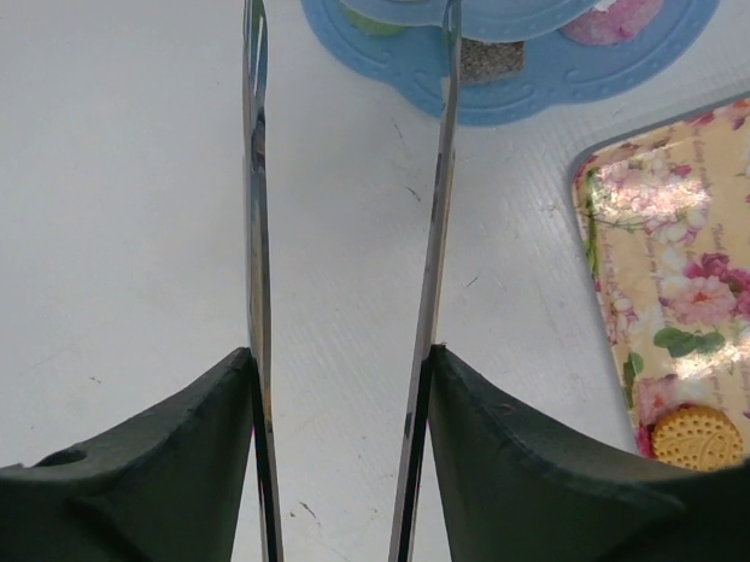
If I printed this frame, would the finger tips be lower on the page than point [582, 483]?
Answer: No.
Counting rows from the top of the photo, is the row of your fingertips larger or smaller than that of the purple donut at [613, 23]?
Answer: The row number is larger for the fingertips.
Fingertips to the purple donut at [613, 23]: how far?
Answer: The separation between the fingertips and the purple donut at [613, 23] measures 24 cm.
